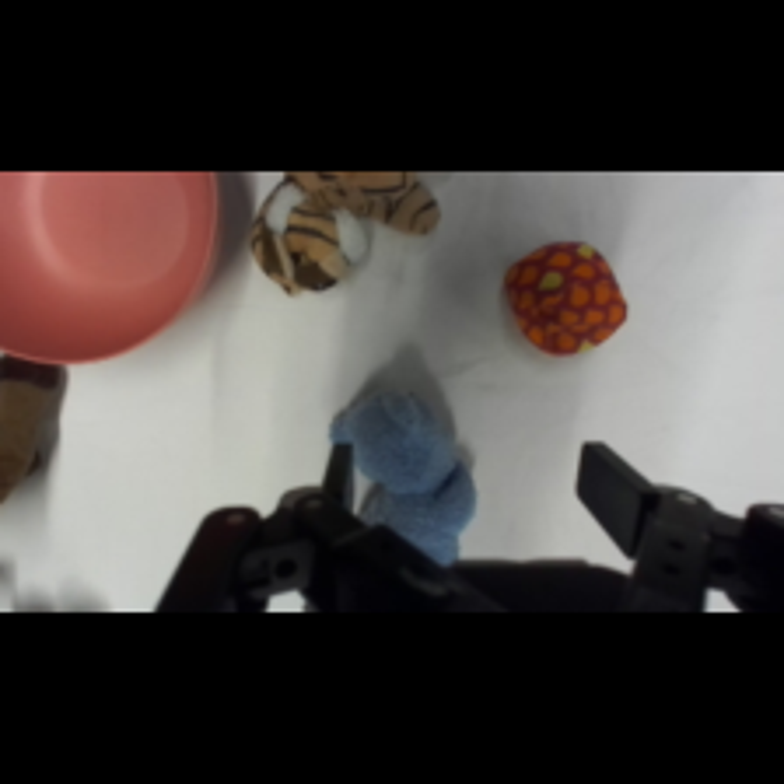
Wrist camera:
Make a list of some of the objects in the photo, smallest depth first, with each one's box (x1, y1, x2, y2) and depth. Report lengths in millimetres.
1. brown plush toy: [252, 172, 441, 294], 227 mm
2. red patterned fabric ball: [504, 242, 626, 357], 238 mm
3. blue plush toy: [332, 392, 476, 567], 257 mm
4. pink bowl: [0, 172, 220, 364], 276 mm

